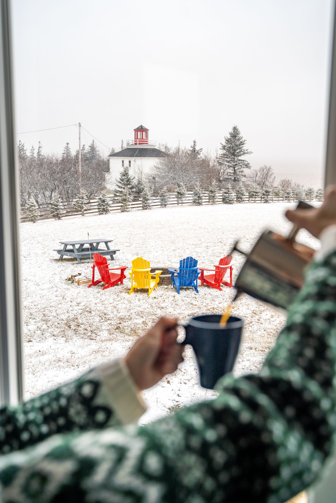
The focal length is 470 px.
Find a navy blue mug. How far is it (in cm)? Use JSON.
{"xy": [213, 345], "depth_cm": 71.0}
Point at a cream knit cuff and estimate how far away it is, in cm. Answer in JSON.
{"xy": [121, 391], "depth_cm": 61.1}
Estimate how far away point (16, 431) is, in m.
0.655
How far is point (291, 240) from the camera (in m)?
0.673
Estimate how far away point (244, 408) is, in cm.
51.7
